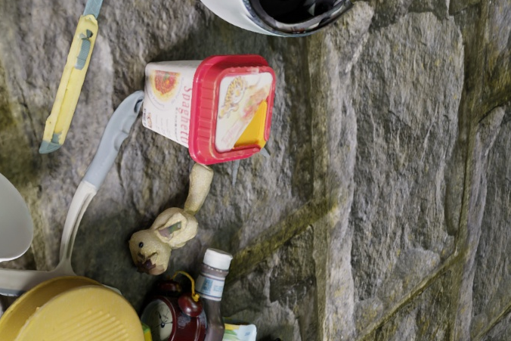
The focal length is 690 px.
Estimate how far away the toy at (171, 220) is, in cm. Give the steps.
Opposite edges: (213, 172), (133, 262)
Actual size ≈ 14.9 cm
Apparent size = √((213 − 133)² + (262 − 172)²) = 120 px
Depth = focal length × actual size ÷ apparent size = 690 × 14.9 ÷ 120 = 85.7 cm
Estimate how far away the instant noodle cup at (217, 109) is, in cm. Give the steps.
Opposite edges: (141, 110), (272, 109)
Actual size ≈ 14.7 cm
Apparent size = √((272 − 141)² + (110 − 109)²) = 131 px
Depth = focal length × actual size ÷ apparent size = 690 × 14.7 ÷ 131 = 77.4 cm
